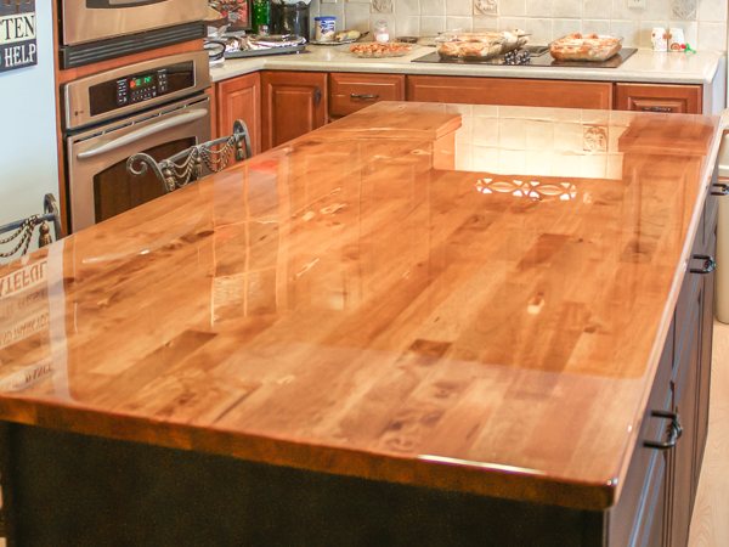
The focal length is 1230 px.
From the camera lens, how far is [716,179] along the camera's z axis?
3.18m

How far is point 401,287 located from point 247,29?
3.97 meters

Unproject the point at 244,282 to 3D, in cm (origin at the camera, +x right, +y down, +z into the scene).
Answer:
(-18, 1, 188)

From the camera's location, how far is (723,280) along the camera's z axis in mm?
4484

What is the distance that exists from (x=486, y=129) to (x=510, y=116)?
0.30 meters

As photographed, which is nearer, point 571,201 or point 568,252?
point 568,252

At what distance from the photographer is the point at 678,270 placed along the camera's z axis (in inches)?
76.5

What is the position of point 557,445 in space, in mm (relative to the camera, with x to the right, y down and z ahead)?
(203, 181, 1293)

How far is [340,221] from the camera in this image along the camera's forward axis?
2.24 meters

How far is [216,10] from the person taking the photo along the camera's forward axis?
538 centimetres

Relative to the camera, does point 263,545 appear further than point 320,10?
No

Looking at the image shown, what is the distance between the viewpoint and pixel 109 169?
3719 mm

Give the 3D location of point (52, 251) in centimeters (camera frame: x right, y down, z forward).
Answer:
(-53, -4, 209)

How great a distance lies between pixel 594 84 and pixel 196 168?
2182 mm

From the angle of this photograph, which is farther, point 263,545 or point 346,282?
point 346,282

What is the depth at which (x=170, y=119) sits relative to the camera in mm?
4004

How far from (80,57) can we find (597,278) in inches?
82.2

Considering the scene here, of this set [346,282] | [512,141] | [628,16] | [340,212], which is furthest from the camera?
[628,16]

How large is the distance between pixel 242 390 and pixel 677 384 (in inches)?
42.4

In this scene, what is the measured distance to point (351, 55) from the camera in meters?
5.28

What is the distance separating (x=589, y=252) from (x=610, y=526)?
748 millimetres

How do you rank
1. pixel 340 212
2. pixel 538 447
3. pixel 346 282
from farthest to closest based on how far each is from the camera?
pixel 340 212 → pixel 346 282 → pixel 538 447

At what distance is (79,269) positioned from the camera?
1962 mm
